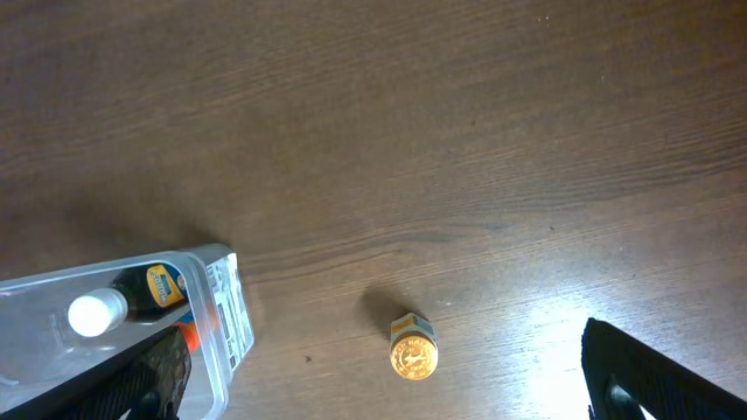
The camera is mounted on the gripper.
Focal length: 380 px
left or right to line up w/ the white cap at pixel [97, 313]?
left
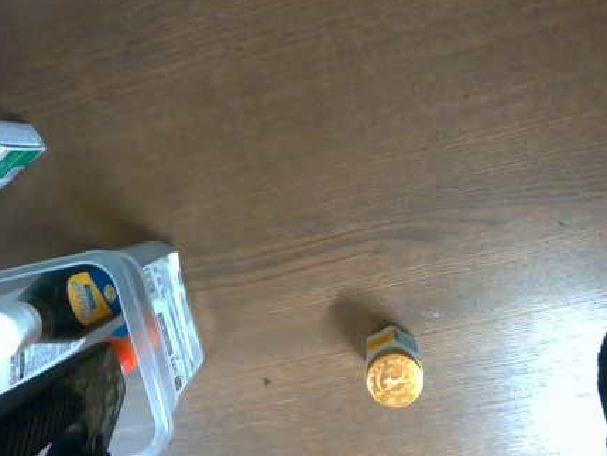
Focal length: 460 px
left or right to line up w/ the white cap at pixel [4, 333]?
left
